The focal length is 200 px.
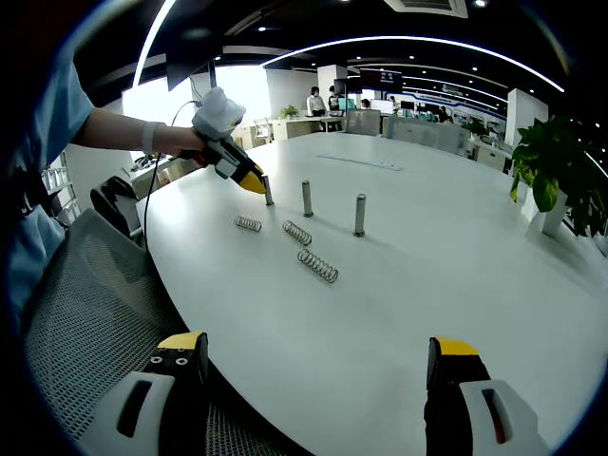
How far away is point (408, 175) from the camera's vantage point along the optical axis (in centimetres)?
46.8

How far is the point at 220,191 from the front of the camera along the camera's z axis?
457mm

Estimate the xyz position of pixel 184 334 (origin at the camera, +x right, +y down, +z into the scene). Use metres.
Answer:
(-0.074, 0.054, 0.090)

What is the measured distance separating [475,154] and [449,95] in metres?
3.891

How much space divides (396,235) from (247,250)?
20.9 centimetres

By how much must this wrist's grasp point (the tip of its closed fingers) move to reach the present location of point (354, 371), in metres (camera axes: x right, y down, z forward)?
(0.029, 0.041, 0.007)

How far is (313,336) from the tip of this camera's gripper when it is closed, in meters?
0.042

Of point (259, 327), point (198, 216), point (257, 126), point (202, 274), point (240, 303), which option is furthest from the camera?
point (257, 126)

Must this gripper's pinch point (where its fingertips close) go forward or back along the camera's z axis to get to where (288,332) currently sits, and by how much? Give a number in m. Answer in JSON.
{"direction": "forward", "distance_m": 0.041}

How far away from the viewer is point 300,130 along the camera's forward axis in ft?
12.154

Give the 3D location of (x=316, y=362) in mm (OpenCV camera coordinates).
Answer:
(3, 98, 142)

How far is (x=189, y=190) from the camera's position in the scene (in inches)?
19.88

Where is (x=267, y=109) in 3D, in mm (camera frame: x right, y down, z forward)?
(-1132, -3292, 4147)

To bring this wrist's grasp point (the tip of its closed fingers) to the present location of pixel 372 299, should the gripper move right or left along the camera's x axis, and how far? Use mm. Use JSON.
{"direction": "right", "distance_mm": 56}

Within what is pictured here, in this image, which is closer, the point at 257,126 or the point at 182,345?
the point at 182,345

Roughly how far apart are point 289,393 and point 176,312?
0.577ft

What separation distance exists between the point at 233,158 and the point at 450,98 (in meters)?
6.536

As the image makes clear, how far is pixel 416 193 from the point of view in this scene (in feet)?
1.241

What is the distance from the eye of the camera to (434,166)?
0.546 metres

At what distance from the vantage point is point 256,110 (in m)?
4.024

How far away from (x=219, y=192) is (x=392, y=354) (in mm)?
484

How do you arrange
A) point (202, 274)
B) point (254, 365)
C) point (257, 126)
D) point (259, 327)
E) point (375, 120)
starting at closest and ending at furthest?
point (254, 365) → point (259, 327) → point (202, 274) → point (375, 120) → point (257, 126)

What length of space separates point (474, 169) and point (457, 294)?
0.718m

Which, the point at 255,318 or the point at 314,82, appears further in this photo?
the point at 314,82

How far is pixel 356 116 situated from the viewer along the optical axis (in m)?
2.207

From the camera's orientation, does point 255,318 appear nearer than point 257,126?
Yes

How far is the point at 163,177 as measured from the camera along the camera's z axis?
2878mm
